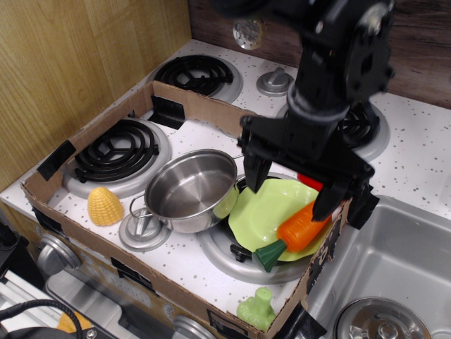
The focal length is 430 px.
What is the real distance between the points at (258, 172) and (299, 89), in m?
0.094
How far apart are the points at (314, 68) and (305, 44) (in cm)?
1.5
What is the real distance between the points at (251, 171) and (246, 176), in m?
0.011
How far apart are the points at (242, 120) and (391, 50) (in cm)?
11.2
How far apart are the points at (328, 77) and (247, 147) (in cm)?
9.8
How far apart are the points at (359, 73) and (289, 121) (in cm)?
6.3
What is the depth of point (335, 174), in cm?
31.4
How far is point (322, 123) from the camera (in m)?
0.262
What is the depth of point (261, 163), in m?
0.343
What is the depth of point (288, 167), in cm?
32.6
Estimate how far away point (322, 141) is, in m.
0.282
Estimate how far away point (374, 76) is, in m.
0.243
